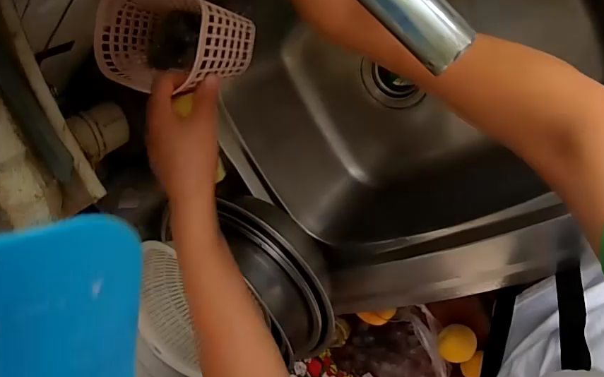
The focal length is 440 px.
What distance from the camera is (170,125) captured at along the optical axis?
37.2 cm

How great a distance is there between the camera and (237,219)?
516 mm

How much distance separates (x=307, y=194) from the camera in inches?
25.58

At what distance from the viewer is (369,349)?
2.554 feet

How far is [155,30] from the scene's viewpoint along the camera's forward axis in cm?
47.2

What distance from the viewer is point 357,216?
2.015 feet

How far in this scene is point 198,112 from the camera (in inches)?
15.08

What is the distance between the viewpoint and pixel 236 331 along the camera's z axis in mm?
353

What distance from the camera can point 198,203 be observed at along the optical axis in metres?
0.360

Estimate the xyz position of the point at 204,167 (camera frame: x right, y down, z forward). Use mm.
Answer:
(-84, -16, 369)
